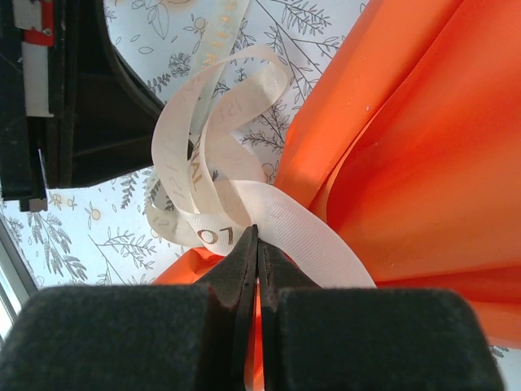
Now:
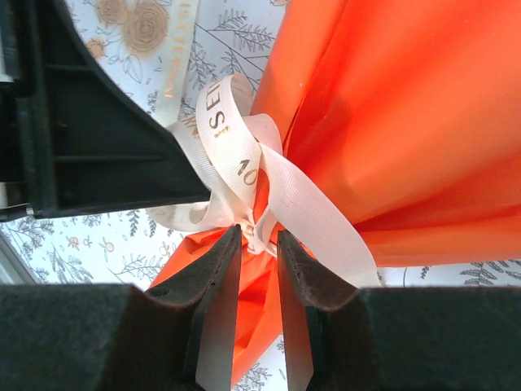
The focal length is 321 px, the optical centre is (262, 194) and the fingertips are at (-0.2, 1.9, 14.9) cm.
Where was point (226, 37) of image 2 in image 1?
[275, 10]
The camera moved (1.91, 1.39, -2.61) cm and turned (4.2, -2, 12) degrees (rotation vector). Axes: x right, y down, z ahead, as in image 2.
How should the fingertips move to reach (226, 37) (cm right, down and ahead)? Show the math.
Match in image 1: (275, 10)
Lens distortion: small
Without the rotation = (275, 10) rotated by (-4.2, 2, -12) degrees = (251, 40)
Disparity in x = 251 − 226 = 25 px
Pixels from centre = 251 − 262 = -11 px
Depth = (focal length × move right − pixels from centre × move ahead) ÷ disparity = (321 × 1.91 − (-11) × (-2.61)) ÷ 25 = (613.11 − 28.71) ÷ 25 = 584.4 ÷ 25 = 23.4 cm
Right of the camera = (x − centre x) × depth ÷ focal length = (226 − 262) × 23.4 ÷ 321 = -2.6 cm
Down from the camera = (y − centre y) × depth ÷ focal length = (37 − 194) × 23.4 ÷ 321 = -11.4 cm
Offset = (right, down, depth) − fingertips = (-2.6, -11.4, 23.4) − (-0.2, 1.9, 14.9) = (-2.4, -13.3, 8.5) cm
Between the fingers? no
